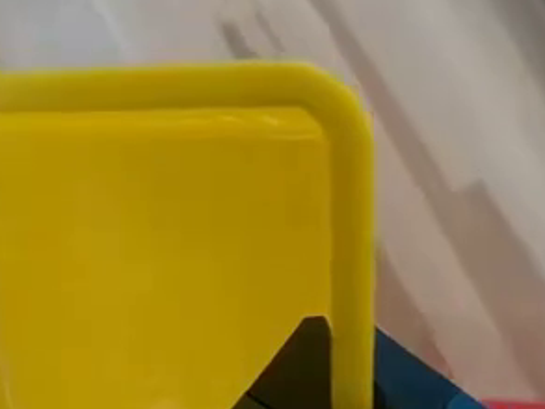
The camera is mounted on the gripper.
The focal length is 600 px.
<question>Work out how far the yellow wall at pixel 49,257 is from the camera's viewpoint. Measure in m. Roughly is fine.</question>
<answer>That's 0.17 metres.</answer>
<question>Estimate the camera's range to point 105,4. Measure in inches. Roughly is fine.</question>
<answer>It's about 11 inches away.</answer>
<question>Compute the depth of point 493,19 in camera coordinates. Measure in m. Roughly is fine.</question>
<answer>I'd estimate 0.27 metres.</answer>
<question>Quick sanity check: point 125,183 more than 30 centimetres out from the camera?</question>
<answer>No</answer>
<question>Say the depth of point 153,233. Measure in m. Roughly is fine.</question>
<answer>Its depth is about 0.17 metres.</answer>
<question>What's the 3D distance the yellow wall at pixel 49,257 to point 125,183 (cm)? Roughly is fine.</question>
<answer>Roughly 3 centimetres.</answer>
